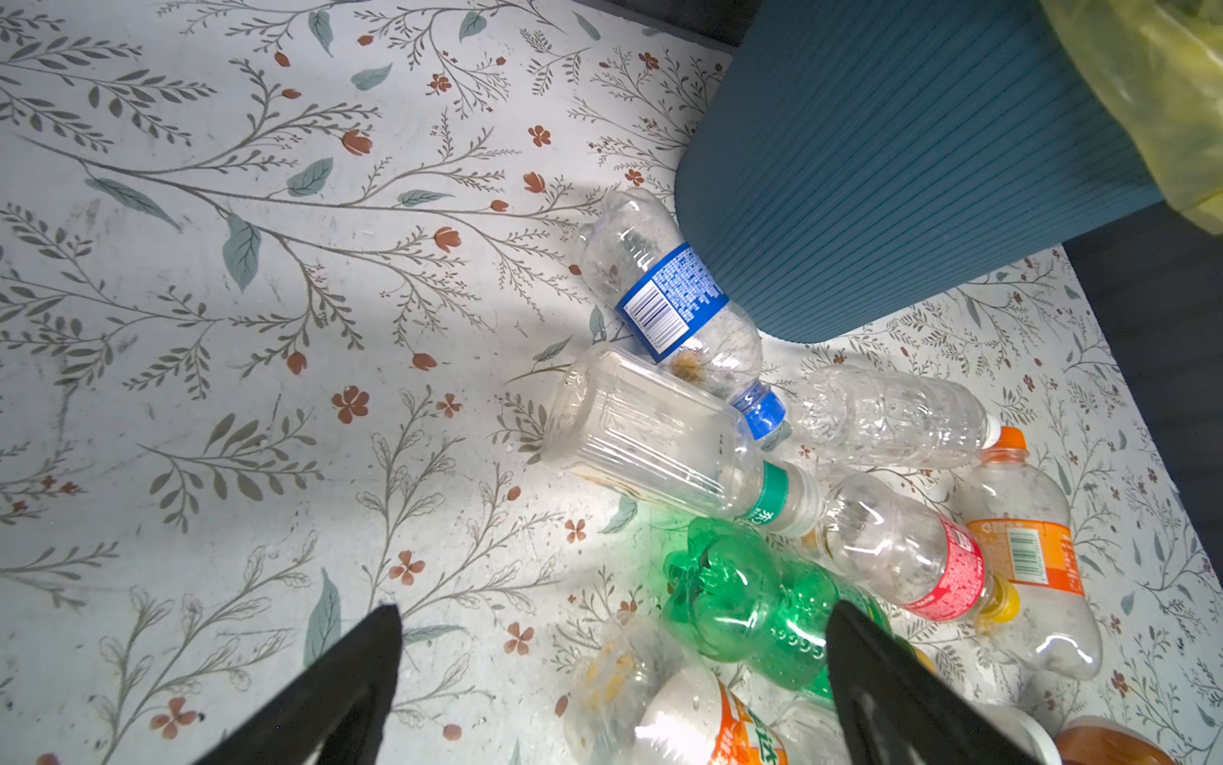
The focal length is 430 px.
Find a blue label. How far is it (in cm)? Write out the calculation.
Position in the image: (677, 296)
Opposite edges: (634, 332), (708, 271)
Size in the image = sqrt((708 - 634)**2 + (332 - 271)**2) = 96 px
True size ~ 5.3 cm
Depth = focal length * true size / size in the image = 430 * 5.3 / 96 = 23.7 cm
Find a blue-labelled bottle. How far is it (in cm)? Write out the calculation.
Position in the image: (643, 269)
Opposite edges: (602, 213), (770, 434)
Size in the image = sqrt((770 - 602)**2 + (434 - 213)**2) = 278 px
True size ~ 15.5 cm
Depth = focal length * true size / size in the image = 430 * 15.5 / 278 = 24.0 cm
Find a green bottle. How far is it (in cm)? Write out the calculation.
Position in the image: (753, 598)
Opposite edges: (743, 660), (798, 557)
Size in the image = sqrt((798 - 743)**2 + (660 - 557)**2) = 117 px
True size ~ 5.5 cm
Depth = focal length * true size / size in the image = 430 * 5.5 / 117 = 20.2 cm
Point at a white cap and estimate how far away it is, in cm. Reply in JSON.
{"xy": [991, 426], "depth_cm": 32.4}
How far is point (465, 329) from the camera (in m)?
0.24
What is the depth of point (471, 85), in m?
0.30
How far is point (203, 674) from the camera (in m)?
0.17
